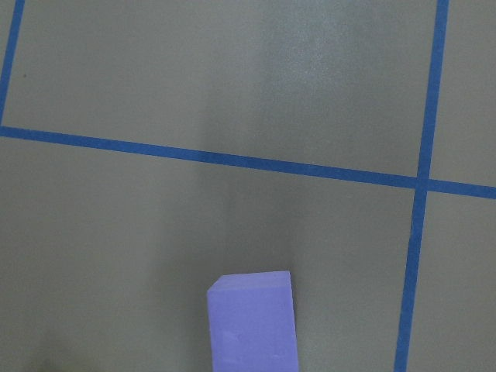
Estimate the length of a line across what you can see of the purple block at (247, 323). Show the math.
Real span ≈ 6.1 cm
Edges: (209, 327), (294, 320)
Span in pixels = √((294 - 209)² + (327 - 320)²) = 85 px
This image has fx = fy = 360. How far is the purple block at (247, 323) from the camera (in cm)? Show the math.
Depth = focal length · real span / span in pixels = 360 · 6.1 / 85 = 25.8 cm
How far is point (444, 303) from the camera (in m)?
0.297
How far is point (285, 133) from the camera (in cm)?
31.8
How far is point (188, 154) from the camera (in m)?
0.325
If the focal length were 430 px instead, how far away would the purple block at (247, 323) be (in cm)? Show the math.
Depth = focal length · real span / span in pixels = 430 · 6.1 / 85 = 30.9 cm
